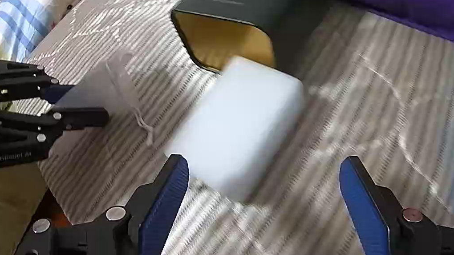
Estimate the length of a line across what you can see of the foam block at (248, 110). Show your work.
Real size ≈ 7.8 cm
Edges: (201, 181), (276, 69)
Apparent size = √((276 − 201)² + (181 − 69)²) = 135 px
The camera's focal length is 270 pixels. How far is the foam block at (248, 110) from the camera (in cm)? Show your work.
Distance = focal length × real size / apparent size = 270 × 7.8 / 135 = 15.6 cm
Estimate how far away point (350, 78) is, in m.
0.195
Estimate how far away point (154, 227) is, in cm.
7.5
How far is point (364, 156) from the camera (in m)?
0.159
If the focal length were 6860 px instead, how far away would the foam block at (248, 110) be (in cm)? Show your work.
Distance = focal length × real size / apparent size = 6860 × 7.8 / 135 = 396.4 cm
